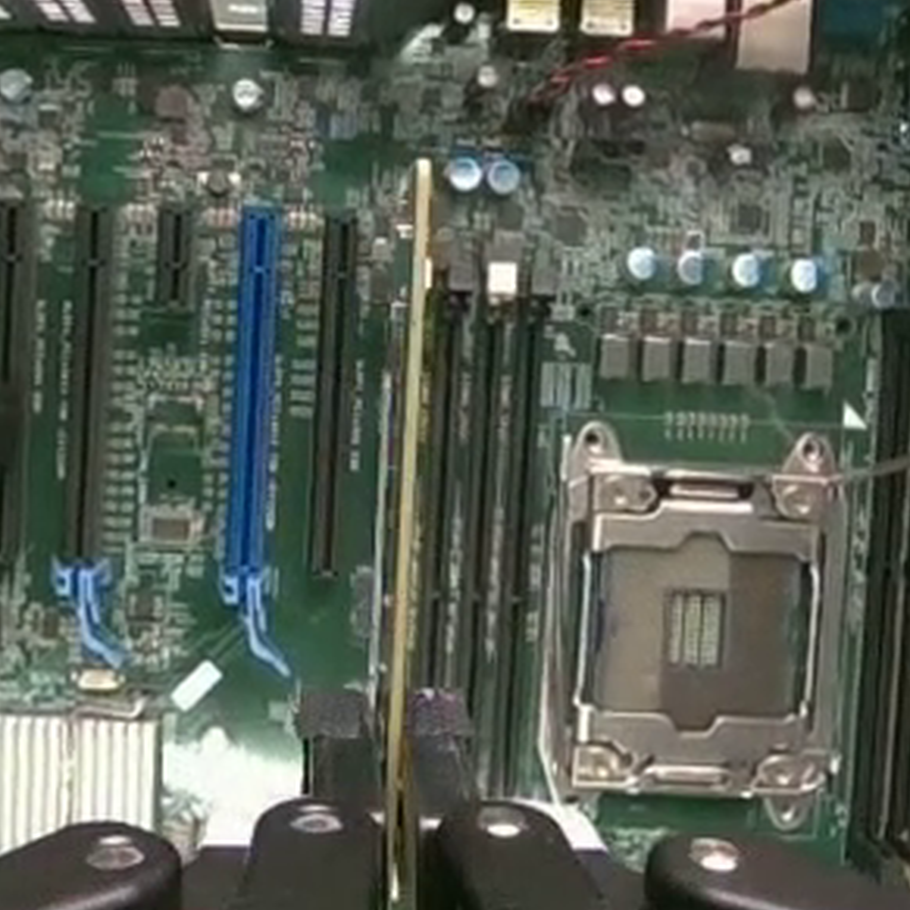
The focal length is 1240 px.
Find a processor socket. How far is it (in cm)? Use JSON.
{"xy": [692, 667], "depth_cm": 31.7}
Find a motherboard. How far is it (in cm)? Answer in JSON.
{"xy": [239, 376], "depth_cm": 30.4}
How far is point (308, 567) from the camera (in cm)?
31.2
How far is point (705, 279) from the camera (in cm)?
31.7
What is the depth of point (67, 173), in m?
0.314
